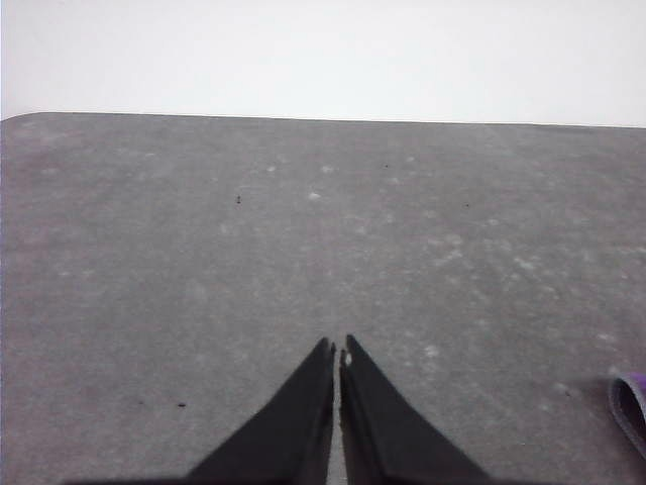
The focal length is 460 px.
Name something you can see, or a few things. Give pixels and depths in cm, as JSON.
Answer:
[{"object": "cloth", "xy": [631, 405], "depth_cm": 25.5}]

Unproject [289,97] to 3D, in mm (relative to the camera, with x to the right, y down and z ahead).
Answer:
(-69, -213, 680)

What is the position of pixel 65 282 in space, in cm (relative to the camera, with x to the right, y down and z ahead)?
(-19.9, 3.0, 33.9)

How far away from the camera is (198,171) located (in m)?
0.52

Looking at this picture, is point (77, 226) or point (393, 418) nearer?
point (393, 418)

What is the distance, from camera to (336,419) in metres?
0.22

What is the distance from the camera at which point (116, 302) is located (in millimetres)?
322

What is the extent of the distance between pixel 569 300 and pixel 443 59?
44.1 centimetres

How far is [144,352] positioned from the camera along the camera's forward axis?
0.933ft

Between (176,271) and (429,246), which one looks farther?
(429,246)

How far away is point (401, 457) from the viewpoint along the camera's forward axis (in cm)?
7.3

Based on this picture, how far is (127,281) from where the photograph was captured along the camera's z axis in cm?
34.3

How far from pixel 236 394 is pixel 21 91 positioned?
62.7 cm

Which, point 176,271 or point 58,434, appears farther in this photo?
point 176,271

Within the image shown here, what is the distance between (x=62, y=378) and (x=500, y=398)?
0.25 m

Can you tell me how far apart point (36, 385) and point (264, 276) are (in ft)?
0.52

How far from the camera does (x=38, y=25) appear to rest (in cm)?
60.8

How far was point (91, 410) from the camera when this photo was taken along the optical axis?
24.6 cm
